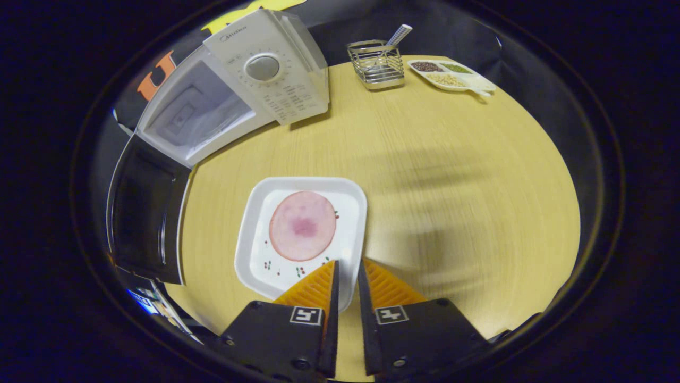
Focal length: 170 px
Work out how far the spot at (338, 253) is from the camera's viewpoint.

around 15.4 cm

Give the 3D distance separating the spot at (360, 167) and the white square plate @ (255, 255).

around 17.5 cm

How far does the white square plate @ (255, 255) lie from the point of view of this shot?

around 17.6 cm

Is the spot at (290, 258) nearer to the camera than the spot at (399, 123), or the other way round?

the spot at (290, 258)

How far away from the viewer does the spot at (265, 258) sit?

around 17.1 cm

